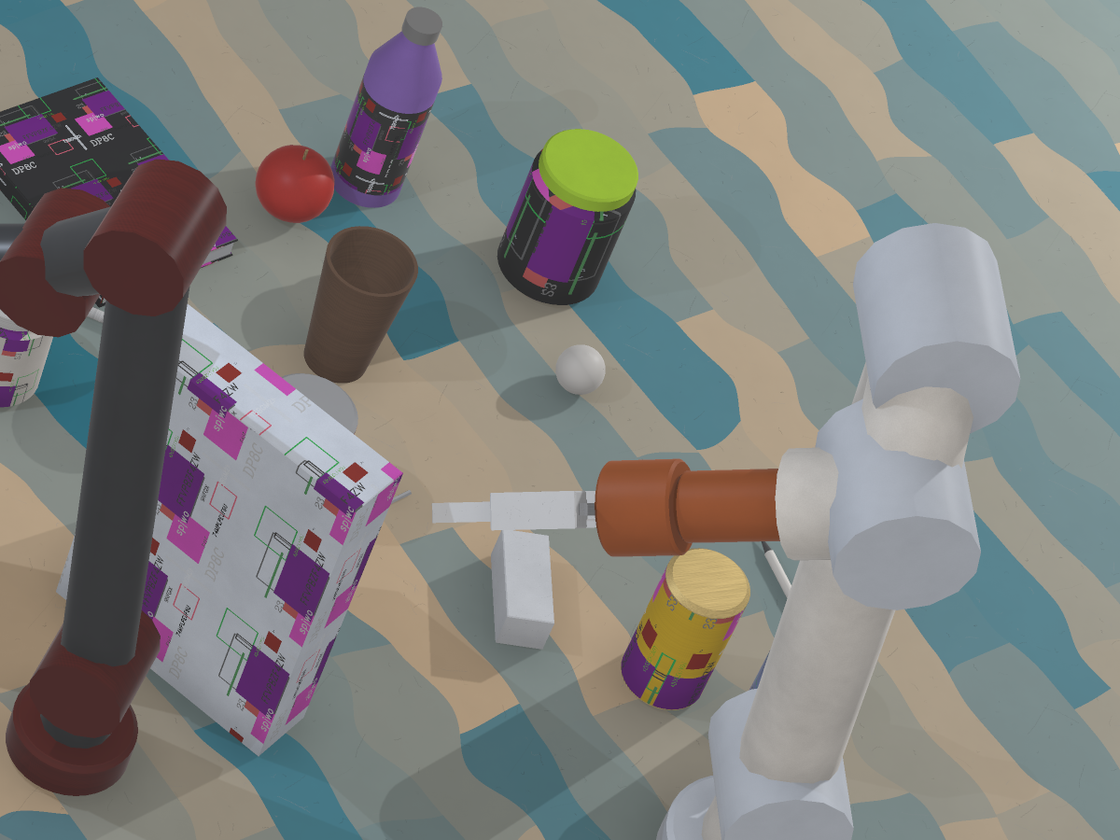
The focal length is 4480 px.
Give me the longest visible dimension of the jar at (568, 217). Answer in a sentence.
That's around 0.14 m.
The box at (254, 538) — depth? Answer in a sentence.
It's about 3.13 m away.
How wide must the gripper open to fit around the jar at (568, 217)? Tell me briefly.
Close to 0.09 m.
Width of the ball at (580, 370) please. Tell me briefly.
Approximately 0.04 m.
